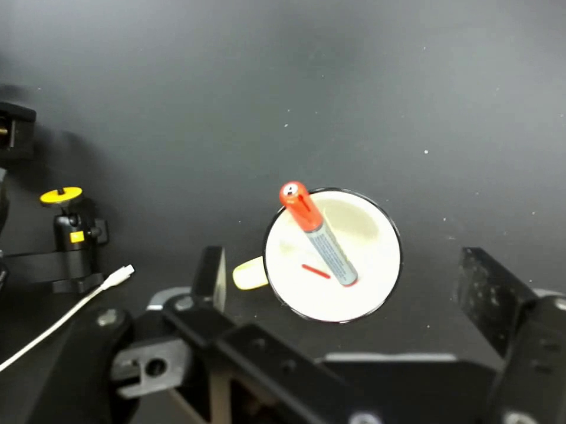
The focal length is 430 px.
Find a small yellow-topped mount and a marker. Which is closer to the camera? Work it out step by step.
Small yellow-topped mount: at (59, 198), depth ≈ 36.8 cm
Marker: at (337, 261), depth ≈ 27.6 cm
Depths: 27.6 < 36.8
Closer: marker
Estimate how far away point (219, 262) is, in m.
0.142
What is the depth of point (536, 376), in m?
0.082
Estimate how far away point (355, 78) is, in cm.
37.1
